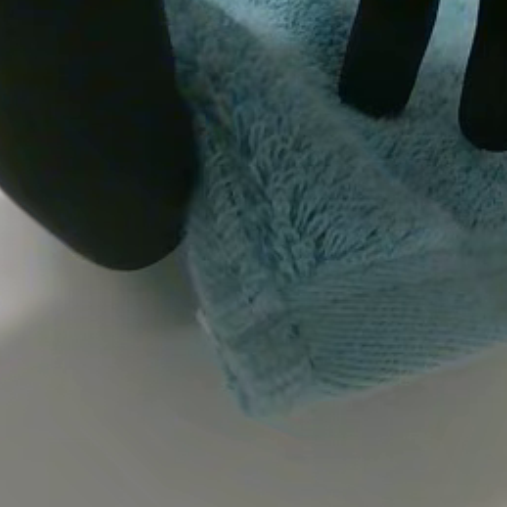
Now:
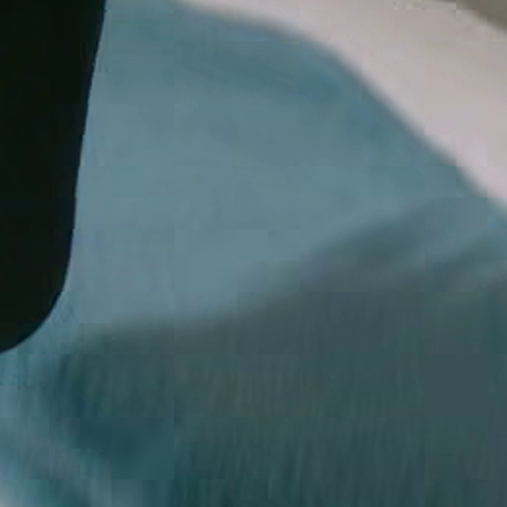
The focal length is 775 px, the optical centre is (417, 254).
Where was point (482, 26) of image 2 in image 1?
out of view
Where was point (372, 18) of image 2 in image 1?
out of view
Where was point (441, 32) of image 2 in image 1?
out of view
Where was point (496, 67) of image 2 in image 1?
out of view
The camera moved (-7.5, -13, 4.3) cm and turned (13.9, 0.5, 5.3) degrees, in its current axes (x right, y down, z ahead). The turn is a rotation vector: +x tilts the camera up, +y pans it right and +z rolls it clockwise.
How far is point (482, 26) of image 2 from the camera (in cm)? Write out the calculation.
Match in image 1: out of view, so can't triangulate
Depth by eye ≈ 66.7 cm
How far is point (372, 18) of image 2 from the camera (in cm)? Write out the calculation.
Match in image 1: out of view, so can't triangulate
Depth by eye ≈ 56.9 cm
